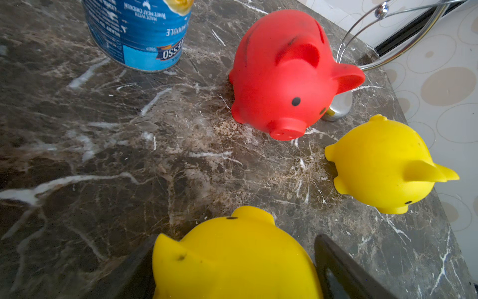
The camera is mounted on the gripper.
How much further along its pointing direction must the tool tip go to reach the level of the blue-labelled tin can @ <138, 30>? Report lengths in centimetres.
9.1 cm
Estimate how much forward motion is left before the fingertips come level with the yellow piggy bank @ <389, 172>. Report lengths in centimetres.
10.1 cm
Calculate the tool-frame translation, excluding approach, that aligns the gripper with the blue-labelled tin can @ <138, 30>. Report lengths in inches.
3.0 in left; 4.2 in up
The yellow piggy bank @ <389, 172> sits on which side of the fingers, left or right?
Right
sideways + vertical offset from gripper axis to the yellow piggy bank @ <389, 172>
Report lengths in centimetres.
17.9 cm right; 2.4 cm down
